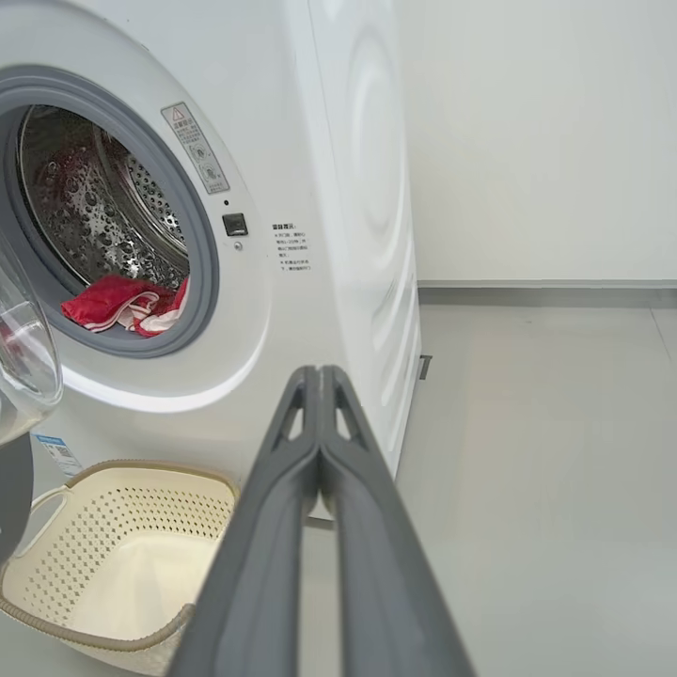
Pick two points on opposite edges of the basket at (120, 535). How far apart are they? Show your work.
Actual span: about 23.0 cm
Opposite edges: (70, 645), (154, 462)
Apparent span = sqrt((154 - 70)^2 + (645 - 462)^2) = 201 px
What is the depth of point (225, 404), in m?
0.544
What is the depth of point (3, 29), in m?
0.362
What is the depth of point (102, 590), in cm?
62.9
